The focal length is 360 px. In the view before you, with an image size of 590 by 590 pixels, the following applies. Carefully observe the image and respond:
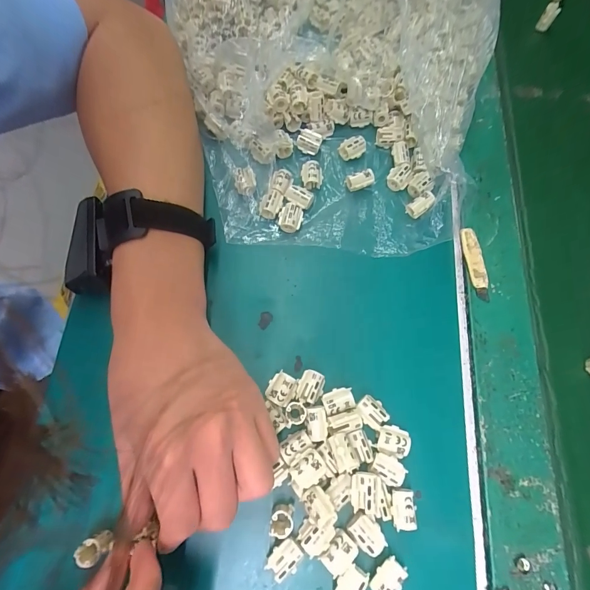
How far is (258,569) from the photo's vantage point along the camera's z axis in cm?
22.8

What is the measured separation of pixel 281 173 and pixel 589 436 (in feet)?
1.014

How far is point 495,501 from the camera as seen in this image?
0.240 metres

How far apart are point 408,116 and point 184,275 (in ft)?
0.778

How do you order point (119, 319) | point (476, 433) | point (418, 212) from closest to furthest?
point (119, 319), point (476, 433), point (418, 212)

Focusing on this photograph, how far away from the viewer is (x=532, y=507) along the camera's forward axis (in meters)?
0.239

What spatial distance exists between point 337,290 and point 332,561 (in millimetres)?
180

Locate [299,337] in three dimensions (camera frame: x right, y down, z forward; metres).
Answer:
(0.004, 0.033, 0.277)

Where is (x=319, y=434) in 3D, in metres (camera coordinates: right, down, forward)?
(0.016, 0.093, 0.241)

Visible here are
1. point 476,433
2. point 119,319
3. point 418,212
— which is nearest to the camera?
point 119,319

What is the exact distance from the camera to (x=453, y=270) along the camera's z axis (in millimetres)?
282

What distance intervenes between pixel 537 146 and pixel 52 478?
20.28 inches

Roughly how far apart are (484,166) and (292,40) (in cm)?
19.5

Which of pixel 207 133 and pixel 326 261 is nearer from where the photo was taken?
pixel 326 261

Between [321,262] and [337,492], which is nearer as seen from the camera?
[337,492]

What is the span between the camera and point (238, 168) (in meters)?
0.307

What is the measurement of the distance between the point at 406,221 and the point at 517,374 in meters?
0.145

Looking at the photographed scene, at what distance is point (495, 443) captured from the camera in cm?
25.2

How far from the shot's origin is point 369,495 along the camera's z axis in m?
0.220

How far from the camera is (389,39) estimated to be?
0.330m

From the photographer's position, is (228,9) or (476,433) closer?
(476,433)

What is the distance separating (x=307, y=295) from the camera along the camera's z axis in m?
0.286

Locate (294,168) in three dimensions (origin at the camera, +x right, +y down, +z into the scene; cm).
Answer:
(0.0, -11.4, 32.3)
